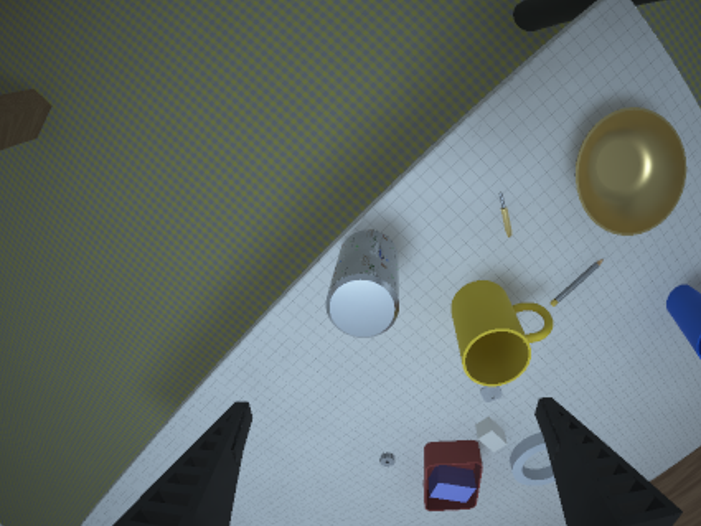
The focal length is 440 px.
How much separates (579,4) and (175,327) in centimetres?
153.6

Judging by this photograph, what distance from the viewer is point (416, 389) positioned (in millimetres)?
574

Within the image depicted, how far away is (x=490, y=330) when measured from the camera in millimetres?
405

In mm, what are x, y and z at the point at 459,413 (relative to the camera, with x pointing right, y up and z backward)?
(153, -210, -585)

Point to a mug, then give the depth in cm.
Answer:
(495, 350), 48.1 cm

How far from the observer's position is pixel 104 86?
3.896 feet

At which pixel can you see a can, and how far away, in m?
(365, 286), 0.382 m

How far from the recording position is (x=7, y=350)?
5.535ft

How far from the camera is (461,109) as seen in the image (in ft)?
3.77

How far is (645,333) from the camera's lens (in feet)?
1.67

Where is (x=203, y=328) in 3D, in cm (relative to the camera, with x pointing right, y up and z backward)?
(-52.5, -22.7, -151.2)

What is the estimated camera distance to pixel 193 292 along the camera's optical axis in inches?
57.29

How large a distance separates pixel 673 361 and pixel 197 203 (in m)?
1.29

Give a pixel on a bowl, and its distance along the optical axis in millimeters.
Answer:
(630, 170), 425 millimeters

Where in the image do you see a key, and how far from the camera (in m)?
[490, 393], 0.563 m

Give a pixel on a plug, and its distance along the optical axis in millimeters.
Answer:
[505,216], 461 millimeters

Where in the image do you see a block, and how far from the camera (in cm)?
(490, 434), 56.0 cm

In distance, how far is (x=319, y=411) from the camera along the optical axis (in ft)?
1.98

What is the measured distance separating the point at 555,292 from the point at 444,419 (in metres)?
0.24

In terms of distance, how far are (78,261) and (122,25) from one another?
84.8 cm
